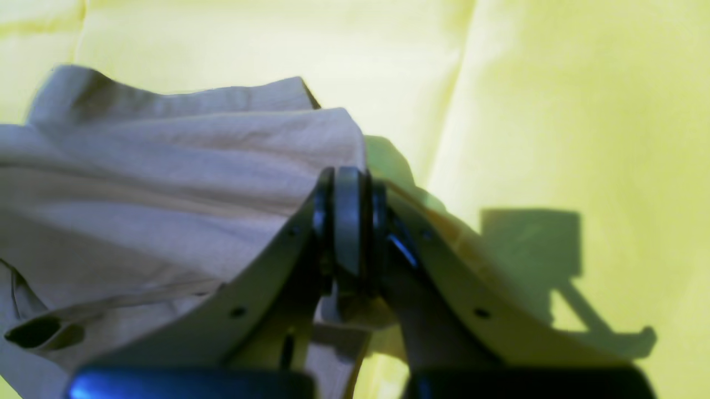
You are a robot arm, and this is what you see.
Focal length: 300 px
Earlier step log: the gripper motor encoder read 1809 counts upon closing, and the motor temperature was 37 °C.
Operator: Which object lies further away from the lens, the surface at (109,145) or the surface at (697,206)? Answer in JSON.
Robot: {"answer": "surface at (109,145)"}
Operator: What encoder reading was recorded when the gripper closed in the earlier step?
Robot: The encoder reading recorded upon closing was 1809 counts.
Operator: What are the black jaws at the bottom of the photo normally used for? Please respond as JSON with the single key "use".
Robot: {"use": "gripping and holding objects"}
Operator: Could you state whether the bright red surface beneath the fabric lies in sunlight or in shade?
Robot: The surface beneath the fabric is yellow rather than red, and it is mostly brightly lit, with some shadows cast upon it.
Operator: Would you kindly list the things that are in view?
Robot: In view are a greyish piece of fabric, a black gripper, and a yellow cloth-like surface with shadows on it.
